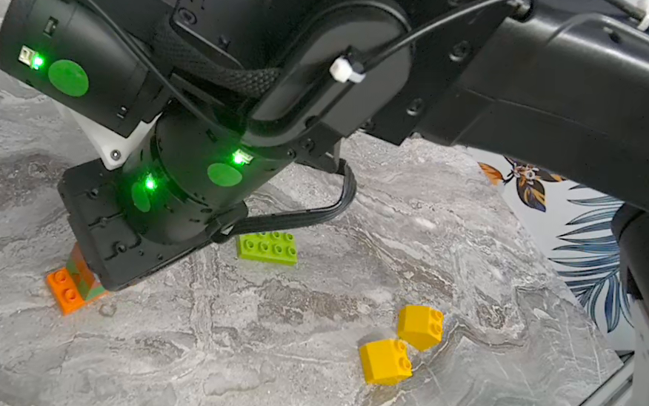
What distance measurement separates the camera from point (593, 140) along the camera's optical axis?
20.1 cm

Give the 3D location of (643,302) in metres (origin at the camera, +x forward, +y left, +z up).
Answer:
(0.356, -0.187, -0.056)

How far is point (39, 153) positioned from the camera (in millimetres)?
406

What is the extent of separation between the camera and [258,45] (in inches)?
7.28

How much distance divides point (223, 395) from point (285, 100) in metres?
0.291

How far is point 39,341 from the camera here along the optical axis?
1.095 feet

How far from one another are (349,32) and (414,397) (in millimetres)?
429

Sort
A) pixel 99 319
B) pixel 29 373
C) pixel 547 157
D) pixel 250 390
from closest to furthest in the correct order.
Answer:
pixel 547 157 < pixel 29 373 < pixel 99 319 < pixel 250 390

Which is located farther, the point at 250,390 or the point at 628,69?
the point at 250,390

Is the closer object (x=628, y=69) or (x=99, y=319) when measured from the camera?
(x=628, y=69)

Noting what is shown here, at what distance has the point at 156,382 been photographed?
14.70 inches

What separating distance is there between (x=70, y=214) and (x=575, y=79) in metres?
0.232

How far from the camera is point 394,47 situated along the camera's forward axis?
16.7 centimetres

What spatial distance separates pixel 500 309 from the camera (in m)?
0.677

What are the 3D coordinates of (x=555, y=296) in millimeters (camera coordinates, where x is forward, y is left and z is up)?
(765, -300, -117)

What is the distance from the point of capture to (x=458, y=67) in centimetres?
18.0

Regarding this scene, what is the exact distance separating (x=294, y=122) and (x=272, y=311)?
1.016 feet

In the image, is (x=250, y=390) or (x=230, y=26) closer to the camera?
(x=230, y=26)

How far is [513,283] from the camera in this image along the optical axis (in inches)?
28.56

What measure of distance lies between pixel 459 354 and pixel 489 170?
1.291 ft

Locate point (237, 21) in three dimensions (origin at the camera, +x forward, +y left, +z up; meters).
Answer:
(0.186, 0.034, 0.065)

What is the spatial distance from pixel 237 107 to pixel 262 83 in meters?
0.018

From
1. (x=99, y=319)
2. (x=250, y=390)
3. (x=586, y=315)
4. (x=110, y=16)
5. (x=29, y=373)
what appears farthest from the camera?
(x=586, y=315)
